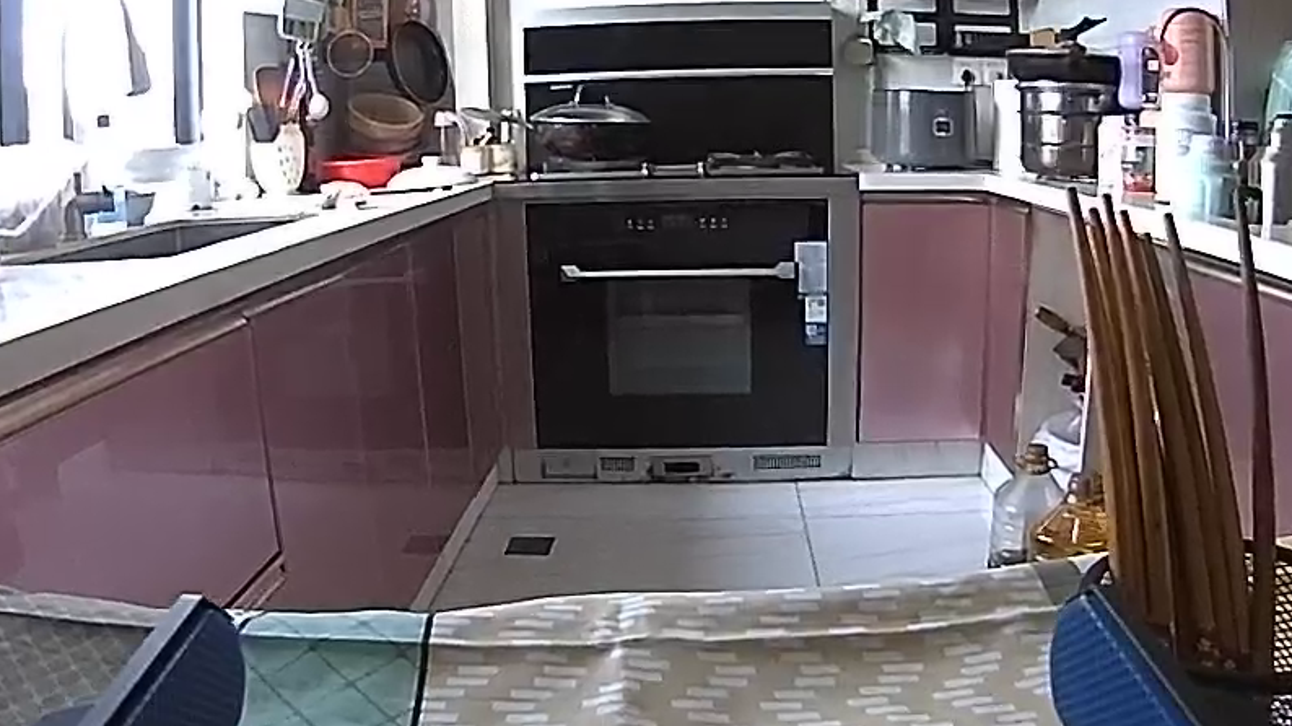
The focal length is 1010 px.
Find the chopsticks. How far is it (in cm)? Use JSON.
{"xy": [1161, 415], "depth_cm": 27.8}
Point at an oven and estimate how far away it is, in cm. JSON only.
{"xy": [680, 318], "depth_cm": 251.9}
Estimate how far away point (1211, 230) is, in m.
1.224
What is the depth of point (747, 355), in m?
2.531
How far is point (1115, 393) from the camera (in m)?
0.280
